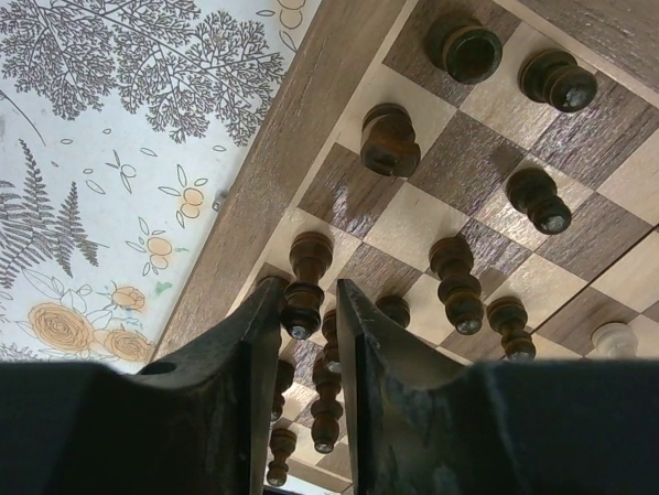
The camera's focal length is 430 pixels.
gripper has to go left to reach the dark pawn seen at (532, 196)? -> No
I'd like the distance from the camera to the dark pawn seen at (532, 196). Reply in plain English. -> By my estimate, the dark pawn seen at (532, 196) is 14.0 centimetres from the camera.
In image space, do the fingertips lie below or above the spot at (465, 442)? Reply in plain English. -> In the frame, the fingertips are above the spot at (465, 442).
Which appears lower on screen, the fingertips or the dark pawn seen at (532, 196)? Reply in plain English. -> The fingertips are lower in the frame.
